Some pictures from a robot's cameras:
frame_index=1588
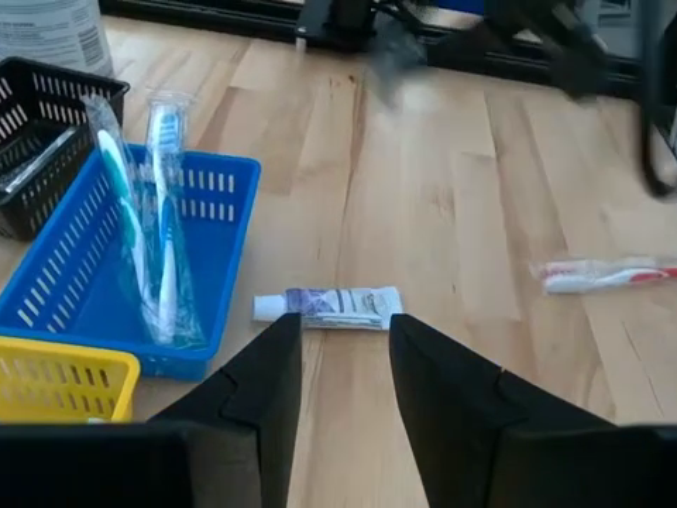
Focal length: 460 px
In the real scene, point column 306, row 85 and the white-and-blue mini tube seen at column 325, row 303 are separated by 29.8 centimeters, point to point.
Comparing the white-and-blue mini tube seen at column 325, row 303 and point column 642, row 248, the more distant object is point column 642, row 248.
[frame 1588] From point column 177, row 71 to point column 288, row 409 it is 48.4 centimeters.
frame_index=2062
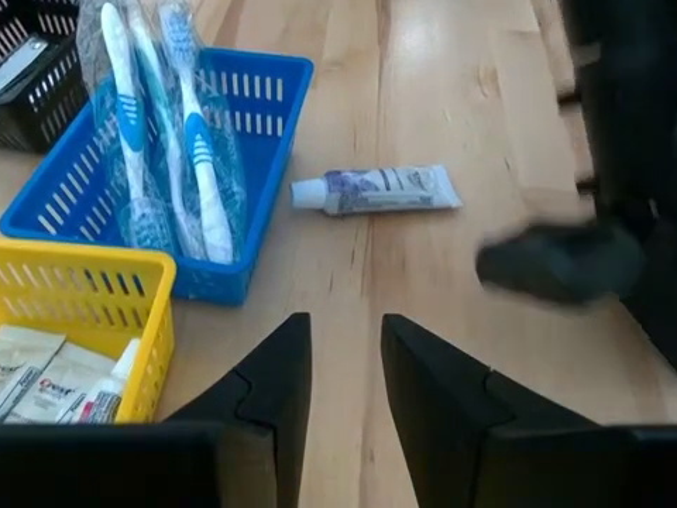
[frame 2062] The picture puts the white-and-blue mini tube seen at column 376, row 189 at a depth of 26.3 centimeters.
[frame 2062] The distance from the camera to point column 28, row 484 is 3.4 centimeters.
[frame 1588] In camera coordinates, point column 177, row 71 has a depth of 47.9 centimeters.
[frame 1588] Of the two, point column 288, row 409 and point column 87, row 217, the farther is point column 87, row 217.
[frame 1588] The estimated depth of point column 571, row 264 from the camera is 35.8 centimeters.
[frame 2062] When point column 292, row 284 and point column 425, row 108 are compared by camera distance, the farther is point column 425, row 108.
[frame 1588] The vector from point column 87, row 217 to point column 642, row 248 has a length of 42.9 centimeters.
